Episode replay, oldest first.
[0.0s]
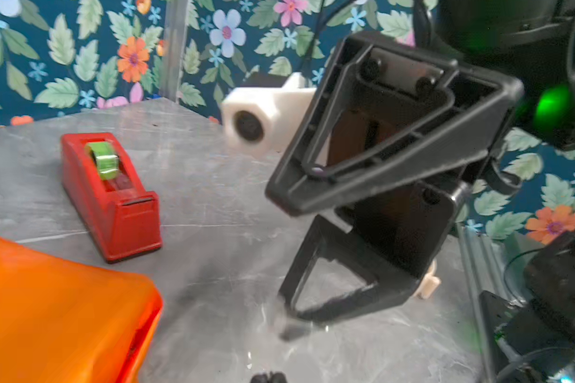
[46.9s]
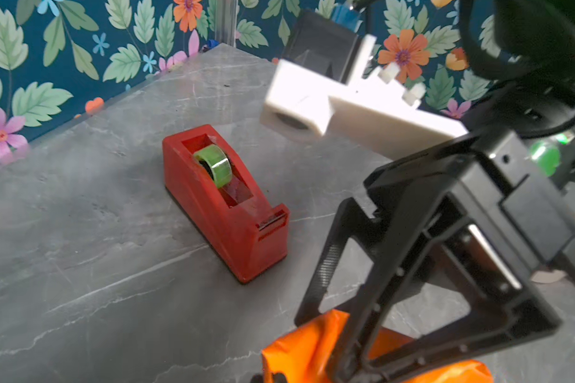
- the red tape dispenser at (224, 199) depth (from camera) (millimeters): 297
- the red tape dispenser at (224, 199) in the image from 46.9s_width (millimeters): 74
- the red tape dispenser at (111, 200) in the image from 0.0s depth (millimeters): 304
